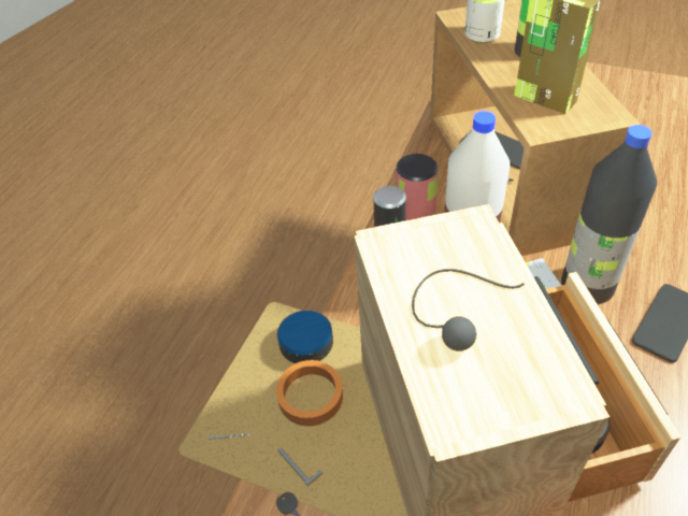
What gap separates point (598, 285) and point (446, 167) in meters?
0.411

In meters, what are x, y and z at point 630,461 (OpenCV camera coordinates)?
(0.343, 0.244, 0.780)

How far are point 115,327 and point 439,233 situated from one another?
1556mm

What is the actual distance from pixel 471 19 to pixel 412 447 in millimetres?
762

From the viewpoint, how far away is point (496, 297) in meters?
0.720

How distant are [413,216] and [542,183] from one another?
0.830 ft

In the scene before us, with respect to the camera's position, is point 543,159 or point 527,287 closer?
point 527,287

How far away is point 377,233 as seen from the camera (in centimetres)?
79.5

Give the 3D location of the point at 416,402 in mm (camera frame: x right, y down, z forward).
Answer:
(71, 140, 638)

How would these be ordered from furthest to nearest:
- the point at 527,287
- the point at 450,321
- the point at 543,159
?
the point at 543,159
the point at 527,287
the point at 450,321

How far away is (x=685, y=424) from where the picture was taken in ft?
2.982

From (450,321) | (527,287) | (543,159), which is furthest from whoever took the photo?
(543,159)

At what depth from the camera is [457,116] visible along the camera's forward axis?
1.390 metres

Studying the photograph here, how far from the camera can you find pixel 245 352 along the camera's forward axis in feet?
3.385

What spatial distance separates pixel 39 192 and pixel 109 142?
35.7 cm

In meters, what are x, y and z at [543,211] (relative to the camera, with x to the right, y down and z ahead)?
(0.325, -0.076, 1.064)

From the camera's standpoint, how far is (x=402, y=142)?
263.8 centimetres

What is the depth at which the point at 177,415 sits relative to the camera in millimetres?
1860

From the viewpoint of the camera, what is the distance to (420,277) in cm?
74.5

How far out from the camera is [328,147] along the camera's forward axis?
2.639 metres

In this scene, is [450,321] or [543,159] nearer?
[450,321]

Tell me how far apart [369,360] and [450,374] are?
259 mm
